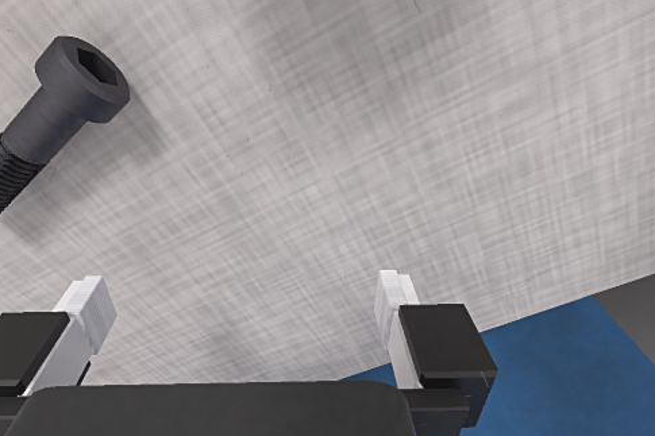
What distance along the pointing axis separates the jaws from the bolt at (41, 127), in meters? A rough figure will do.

approximately 0.05 m

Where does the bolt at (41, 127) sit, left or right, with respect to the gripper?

left

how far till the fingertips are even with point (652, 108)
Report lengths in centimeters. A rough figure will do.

approximately 8 cm

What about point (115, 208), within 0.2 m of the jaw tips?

yes

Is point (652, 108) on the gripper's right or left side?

right

